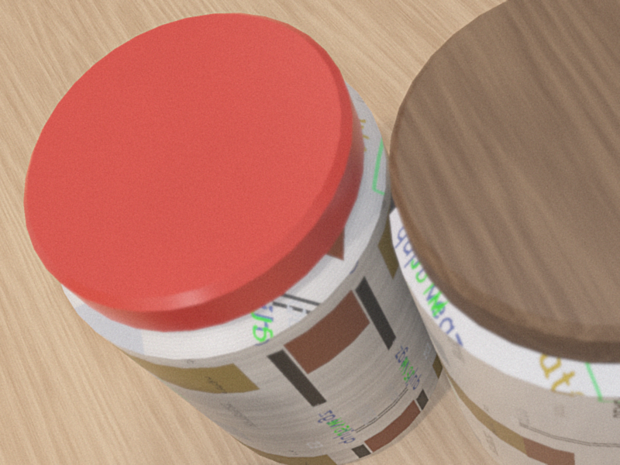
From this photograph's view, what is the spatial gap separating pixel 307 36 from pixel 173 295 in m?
0.07

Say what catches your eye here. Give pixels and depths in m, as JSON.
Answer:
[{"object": "jar", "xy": [236, 235], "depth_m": 0.169}]

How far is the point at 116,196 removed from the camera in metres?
0.18

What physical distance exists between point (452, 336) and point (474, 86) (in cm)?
4.8

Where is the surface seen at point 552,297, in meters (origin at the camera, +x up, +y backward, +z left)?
(-0.011, -0.142, -0.040)

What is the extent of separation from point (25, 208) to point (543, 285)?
0.11 metres

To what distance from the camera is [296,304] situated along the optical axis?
0.18m

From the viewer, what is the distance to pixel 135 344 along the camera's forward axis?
0.608 feet

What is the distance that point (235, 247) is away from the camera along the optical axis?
16.7 cm

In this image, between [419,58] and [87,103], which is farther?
[419,58]

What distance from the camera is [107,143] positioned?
0.623 ft

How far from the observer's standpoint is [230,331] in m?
0.18

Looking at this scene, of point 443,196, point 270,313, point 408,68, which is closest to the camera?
point 443,196

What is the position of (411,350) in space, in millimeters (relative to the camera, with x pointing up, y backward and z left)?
(-32, -232, -27)

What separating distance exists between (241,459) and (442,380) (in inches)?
2.72

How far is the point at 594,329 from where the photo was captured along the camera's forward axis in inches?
5.43

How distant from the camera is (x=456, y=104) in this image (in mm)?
165

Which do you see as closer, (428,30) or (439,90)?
(439,90)
